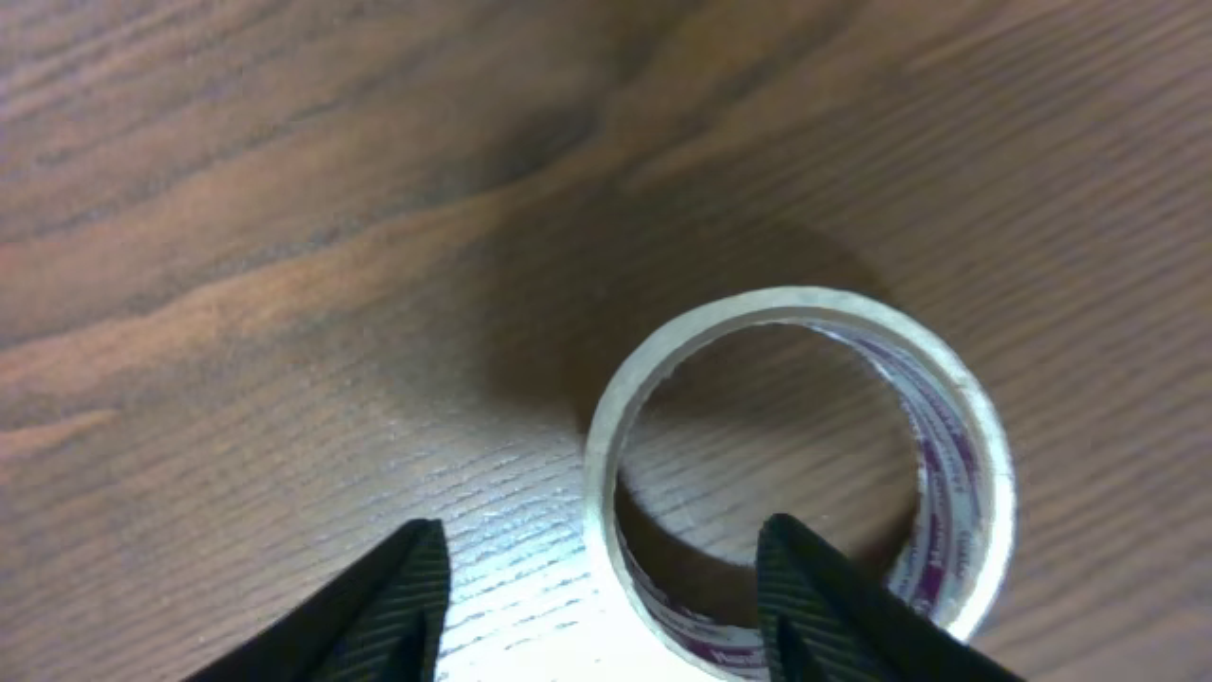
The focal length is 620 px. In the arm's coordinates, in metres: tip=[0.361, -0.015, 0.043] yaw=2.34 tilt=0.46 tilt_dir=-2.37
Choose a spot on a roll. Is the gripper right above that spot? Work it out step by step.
Roll: pixel (953, 559)
Where the gripper would land: (600, 514)
Gap right in the image ≈ 0.077 m
Gap up in the image ≈ -0.011 m
Image right, in the arm's axes = (cos(yaw), sin(yaw)) = (cos(2.34), sin(2.34)) = (-0.696, 0.718)
Image up, in the arm's axes = (-sin(yaw), cos(yaw)) = (-0.718, -0.696)
Move = gap right · image right + gap up · image up = 0.077 · (-0.696, 0.718) + (-0.011) · (-0.718, -0.696) = (-0.046, 0.063) m
New position = tip + move = (0.361, -0.015) + (-0.046, 0.063) = (0.315, 0.048) m
Distance to move = √((-0.046)² + 0.063²) = 0.078 m
Lined up (within 0.02 m)? 0.078 ≥ 0.02, so no
